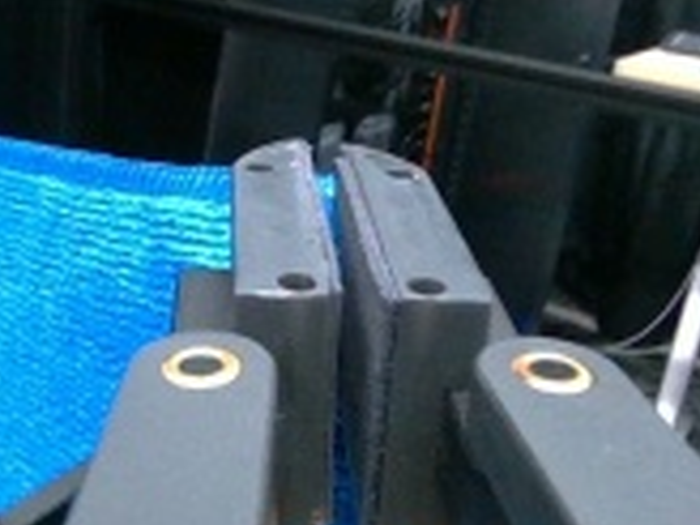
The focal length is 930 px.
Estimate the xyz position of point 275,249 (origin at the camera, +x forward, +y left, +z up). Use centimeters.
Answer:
(8.9, 0.7, 0.1)

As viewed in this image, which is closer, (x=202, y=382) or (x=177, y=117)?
(x=202, y=382)

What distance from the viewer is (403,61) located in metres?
1.246

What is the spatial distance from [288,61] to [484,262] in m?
0.608

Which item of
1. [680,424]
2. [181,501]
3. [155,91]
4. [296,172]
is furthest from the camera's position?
[680,424]

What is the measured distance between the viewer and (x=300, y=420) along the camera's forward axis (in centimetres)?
8.5

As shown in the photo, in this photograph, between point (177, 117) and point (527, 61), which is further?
point (177, 117)

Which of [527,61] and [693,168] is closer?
[527,61]

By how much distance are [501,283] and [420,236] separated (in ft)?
5.941

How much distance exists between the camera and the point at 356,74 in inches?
80.76

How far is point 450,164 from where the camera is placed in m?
2.202

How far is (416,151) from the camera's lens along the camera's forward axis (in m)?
2.208

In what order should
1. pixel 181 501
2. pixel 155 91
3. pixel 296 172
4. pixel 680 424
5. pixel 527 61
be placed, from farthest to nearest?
pixel 680 424, pixel 155 91, pixel 527 61, pixel 296 172, pixel 181 501

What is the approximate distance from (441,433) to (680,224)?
2074 millimetres

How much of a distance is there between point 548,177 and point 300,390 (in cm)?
165.7

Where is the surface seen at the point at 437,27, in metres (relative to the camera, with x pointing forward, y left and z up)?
(2.144, -0.198, 0.544)

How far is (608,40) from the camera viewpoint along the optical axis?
1.542 metres

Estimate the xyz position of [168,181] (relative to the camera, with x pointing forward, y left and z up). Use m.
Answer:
(0.151, 0.030, 0.014)

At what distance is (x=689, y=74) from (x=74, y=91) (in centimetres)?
98.7

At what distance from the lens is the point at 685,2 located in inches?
77.20

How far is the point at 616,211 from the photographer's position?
2.120 meters

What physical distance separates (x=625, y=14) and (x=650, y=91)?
3.295 ft

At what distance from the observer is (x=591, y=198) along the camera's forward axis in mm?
2141
